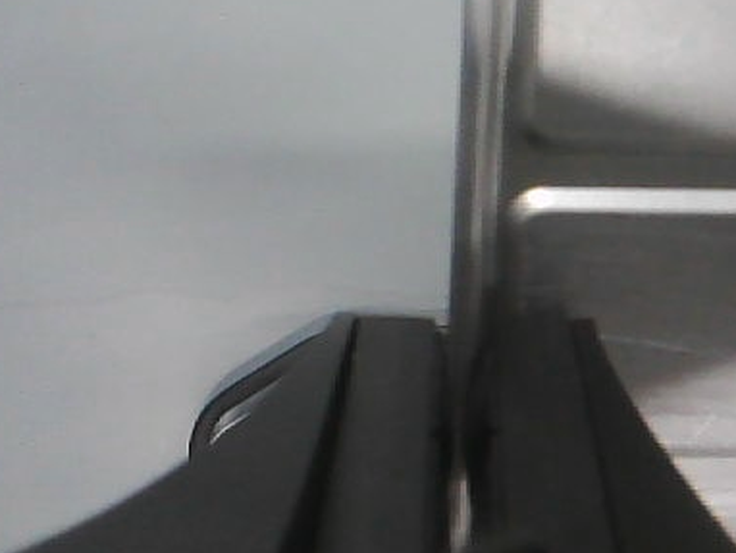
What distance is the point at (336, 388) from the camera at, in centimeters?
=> 9.9 cm
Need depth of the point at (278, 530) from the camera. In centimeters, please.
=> 7.1 cm
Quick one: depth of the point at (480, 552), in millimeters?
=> 76 mm
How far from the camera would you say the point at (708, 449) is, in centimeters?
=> 14.5 cm
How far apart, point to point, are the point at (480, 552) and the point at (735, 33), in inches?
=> 3.2 in
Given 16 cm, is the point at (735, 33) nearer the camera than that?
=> Yes
